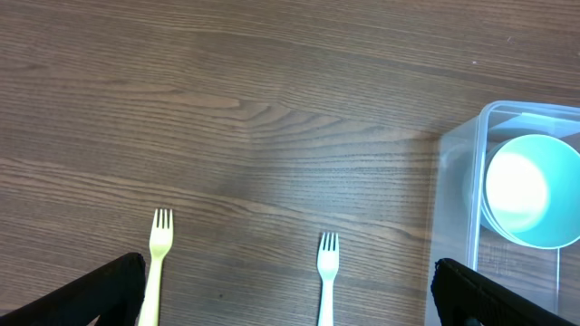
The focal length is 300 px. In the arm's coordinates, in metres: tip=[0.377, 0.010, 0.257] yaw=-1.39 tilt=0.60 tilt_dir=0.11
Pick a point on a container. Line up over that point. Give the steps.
Container: at (536, 272)
Where the gripper would land: (278, 222)
Gap right in the picture: about 0.320 m
Gap up in the picture: about -0.058 m
Picture right, in the arm's axes = (cos(yaw), sin(yaw)) = (cos(-1.39), sin(-1.39)) = (0.180, -0.984)
Picture up, in the arm's axes = (-sin(yaw), cos(yaw)) = (0.984, 0.180)
Move = gap right * picture right + gap up * picture up = 0.320 * (0.180, -0.984) + (-0.058) * (0.984, 0.180) = (0.001, -0.325) m
Target = tip + move = (0.377, 0.010) + (0.001, -0.325) = (0.378, -0.315) m
Distance to move = sqrt(0.001^2 + (-0.325)^2) = 0.325 m
Lined up to begin with (within 0.02 m)? 0.325 >= 0.02, so no
